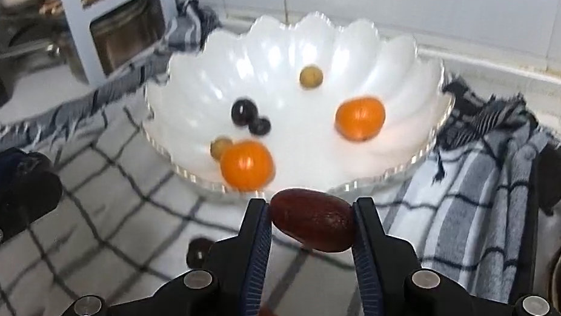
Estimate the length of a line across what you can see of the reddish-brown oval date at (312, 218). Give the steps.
Actual size: about 1.8 cm
Endpoints: (305, 246), (320, 192)
Size in the image = sqrt((320 - 305)^2 + (246 - 192)^2) = 56 px
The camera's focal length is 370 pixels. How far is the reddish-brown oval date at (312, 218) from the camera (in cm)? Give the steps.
Depth = focal length * actual size / size in the image = 370 * 1.8 / 56 = 11.9 cm
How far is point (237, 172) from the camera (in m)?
0.290
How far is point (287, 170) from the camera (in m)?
0.333
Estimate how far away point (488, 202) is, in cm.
28.0
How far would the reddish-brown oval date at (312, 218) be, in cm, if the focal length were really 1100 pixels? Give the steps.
Depth = focal length * actual size / size in the image = 1100 * 1.8 / 56 = 35.4 cm
